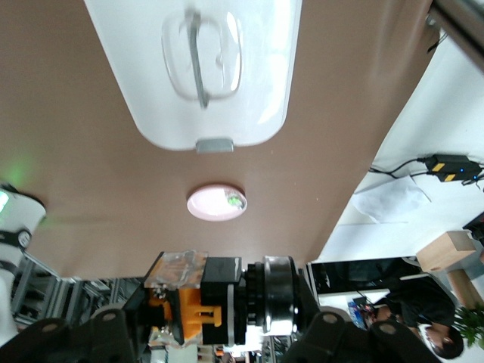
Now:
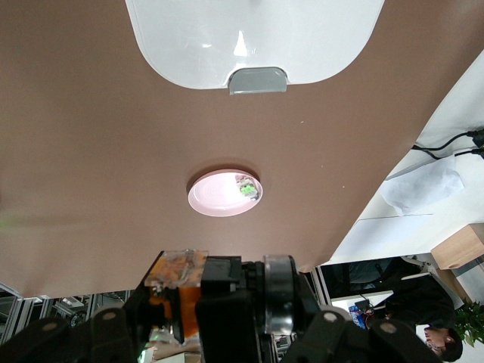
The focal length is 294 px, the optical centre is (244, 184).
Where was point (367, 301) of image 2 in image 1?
[364, 298]
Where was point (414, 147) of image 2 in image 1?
[370, 170]
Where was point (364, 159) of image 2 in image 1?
[330, 178]
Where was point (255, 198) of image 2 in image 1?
[242, 207]
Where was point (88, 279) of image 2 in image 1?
[111, 266]
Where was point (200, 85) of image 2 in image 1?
[177, 147]
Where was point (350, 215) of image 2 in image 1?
[329, 222]
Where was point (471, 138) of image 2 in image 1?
[421, 162]
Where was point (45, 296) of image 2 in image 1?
[78, 278]
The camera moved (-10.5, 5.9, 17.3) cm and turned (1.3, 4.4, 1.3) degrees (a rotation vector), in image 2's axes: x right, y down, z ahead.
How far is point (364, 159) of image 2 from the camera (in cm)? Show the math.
Same point in image 1: (330, 178)
Lens distortion: small
With the camera's turn undone = (330, 178) rotated by (-1.3, -4.4, -1.3) degrees = (306, 183)
Disparity in x = 306 - 364 = -58 px
Pixels from centre = 306 - 244 = 62 px
Depth = (focal length * move right - pixels from centre * move ahead) / disparity = (294 * (-10.5) - 62 * 17.3) / (-58) = (-3087 - 1072.6) / (-58) = -4159.6 / (-58) = 71.7 cm
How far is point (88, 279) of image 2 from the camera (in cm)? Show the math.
Same point in image 1: (111, 266)
Lens distortion: small
With the camera's turn undone = (111, 266) rotated by (-1.3, -4.4, -1.3) degrees = (84, 280)
Disparity in x = 84 - 88 = -4 px, too small to triangulate
Estimated depth: about 105.1 cm
